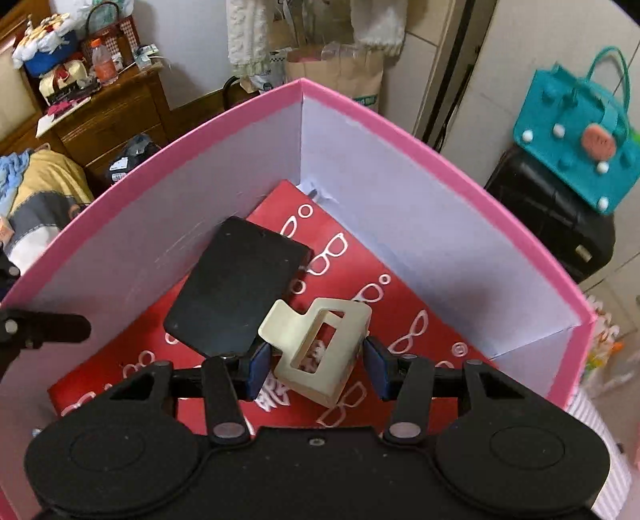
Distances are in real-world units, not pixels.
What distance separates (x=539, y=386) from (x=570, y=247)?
64.5 cm

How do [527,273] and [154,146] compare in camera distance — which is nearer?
[527,273]

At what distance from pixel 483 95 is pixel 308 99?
792 millimetres

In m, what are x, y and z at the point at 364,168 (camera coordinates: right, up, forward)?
(0.029, 0.066, 0.172)

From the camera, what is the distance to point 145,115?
2.581 ft

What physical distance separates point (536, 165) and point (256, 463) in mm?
738

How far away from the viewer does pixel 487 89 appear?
1.993 feet

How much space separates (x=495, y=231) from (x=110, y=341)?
0.824ft

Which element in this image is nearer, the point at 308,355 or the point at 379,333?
the point at 308,355

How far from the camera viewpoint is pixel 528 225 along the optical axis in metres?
0.57

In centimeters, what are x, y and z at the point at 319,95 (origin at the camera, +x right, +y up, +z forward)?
(0.2, 10.8, 15.4)

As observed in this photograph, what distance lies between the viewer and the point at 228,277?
0.18m

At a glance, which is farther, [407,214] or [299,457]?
[407,214]

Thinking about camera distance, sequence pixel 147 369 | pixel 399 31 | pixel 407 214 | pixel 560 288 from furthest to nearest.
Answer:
pixel 399 31 → pixel 407 214 → pixel 560 288 → pixel 147 369

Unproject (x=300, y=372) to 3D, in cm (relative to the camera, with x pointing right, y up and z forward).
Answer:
(-0.7, -4.4, 13.5)

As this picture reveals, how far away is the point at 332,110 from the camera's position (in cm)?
15.6

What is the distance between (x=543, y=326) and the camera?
128 mm

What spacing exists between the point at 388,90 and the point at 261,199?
43.56 inches

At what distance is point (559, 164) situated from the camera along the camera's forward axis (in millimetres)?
458

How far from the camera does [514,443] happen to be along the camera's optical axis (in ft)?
0.15

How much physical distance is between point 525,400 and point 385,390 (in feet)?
0.16

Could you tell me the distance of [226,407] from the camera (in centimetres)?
6.6

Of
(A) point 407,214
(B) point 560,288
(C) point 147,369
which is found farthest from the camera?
(A) point 407,214
